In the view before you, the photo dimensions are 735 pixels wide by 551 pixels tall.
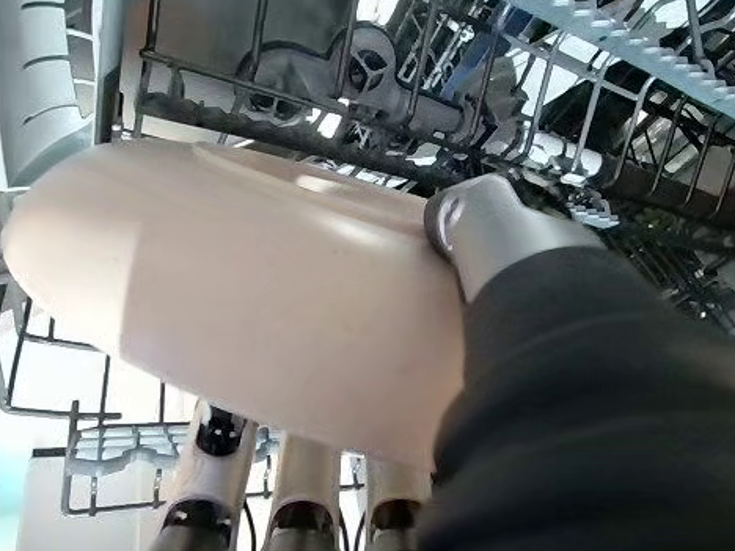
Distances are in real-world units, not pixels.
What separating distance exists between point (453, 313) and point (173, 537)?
0.064 m

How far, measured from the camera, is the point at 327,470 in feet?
0.349

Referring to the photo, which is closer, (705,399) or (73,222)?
(705,399)

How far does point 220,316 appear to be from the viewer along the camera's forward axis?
0.306ft

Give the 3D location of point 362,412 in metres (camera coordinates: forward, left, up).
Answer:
(0.094, 0.001, -0.027)

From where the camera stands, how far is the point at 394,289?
0.092 meters

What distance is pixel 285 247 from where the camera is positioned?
9.3 cm

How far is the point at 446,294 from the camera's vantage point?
93 millimetres

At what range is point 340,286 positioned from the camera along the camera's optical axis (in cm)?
9.1

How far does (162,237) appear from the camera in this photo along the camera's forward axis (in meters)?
0.096

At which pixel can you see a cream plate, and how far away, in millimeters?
(248,299), 92 millimeters

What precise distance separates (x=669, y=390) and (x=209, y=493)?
8.2 cm

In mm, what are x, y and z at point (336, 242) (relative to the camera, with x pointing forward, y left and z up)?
(94, 6, 6)

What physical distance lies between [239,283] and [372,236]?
28mm

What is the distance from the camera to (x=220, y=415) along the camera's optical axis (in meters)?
0.105

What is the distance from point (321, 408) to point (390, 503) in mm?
25

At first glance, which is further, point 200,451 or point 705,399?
point 200,451

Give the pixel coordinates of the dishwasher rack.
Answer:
(608, 29)
